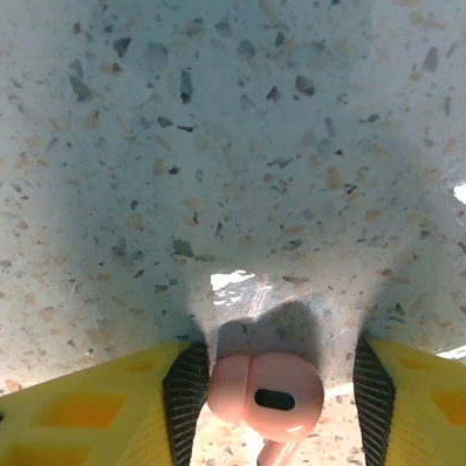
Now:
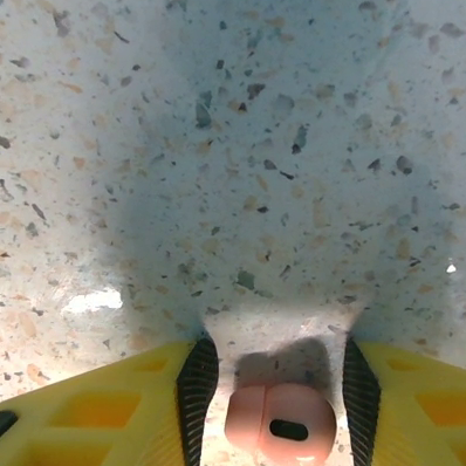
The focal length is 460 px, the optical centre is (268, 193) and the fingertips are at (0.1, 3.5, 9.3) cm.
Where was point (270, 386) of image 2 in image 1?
[253, 357]
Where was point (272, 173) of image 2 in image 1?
[170, 130]
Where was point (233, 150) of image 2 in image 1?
[123, 116]
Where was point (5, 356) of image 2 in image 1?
out of view
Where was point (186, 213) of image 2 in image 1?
[100, 193]
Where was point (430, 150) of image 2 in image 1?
[327, 62]
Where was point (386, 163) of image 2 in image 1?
[285, 88]
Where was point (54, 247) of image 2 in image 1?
out of view
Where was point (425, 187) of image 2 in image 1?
[335, 105]
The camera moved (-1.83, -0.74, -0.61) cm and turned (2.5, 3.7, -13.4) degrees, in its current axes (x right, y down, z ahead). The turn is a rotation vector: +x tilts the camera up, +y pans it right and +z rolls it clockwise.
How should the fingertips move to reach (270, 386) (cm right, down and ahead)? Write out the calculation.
Same point in image 1: (253, 357)
Lens distortion: small
Corrected for the turn = (253, 357) rotated by (-2.5, -3.7, 13.4) degrees = (182, 369)
Disparity in x = 182 - 270 = -88 px
Pixels from centre = 182 - 268 = -86 px
Depth = (focal length * move right - pixels from centre * move ahead) / disparity = (460 * (-1.83) - (-86) * (-0.61)) / (-88) = (-841.8 - 52.46) / (-88) = -894.26 / (-88) = 10.2 cm
Right of the camera = (x - centre x) * depth / focal length = (270 - 268) * 10.2 / 460 = 0.0 cm
Down from the camera = (y - centre y) * depth / focal length = (386 - 193) * 10.2 / 460 = 4.3 cm
From the fingertips = (right, down, depth) - fingertips = (0.0, 4.3, 10.2) - (0.1, 3.5, 9.3) = (-0.1, 0.8, 0.9) cm
Would the fingertips close on that exact spot? maybe
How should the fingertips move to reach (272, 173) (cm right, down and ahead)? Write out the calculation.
Same point in image 1: (170, 130)
Lens distortion: small
Corrected for the turn = (170, 130) rotated by (-2.5, -3.7, 13.4) degrees = (155, 125)
Disparity in x = 155 - 272 = -117 px
Pixels from centre = 155 - 268 = -113 px
Depth = (focal length * move right - pixels from centre * move ahead) / disparity = (460 * (-1.83) - (-113) * (-0.61)) / (-117) = (-841.8 - 68.93) / (-117) = -910.73 / (-117) = 7.8 cm
Right of the camera = (x - centre x) * depth / focal length = (272 - 268) * 7.8 / 460 = 0.1 cm
Down from the camera = (y - centre y) * depth / focal length = (173 - 193) * 7.8 / 460 = -0.3 cm
From the fingertips = (right, down, depth) - fingertips = (0.1, -0.3, 7.8) - (0.1, 3.5, 9.3) = (0.0, -3.8, -1.5) cm
Would the fingertips close on that exact spot? no
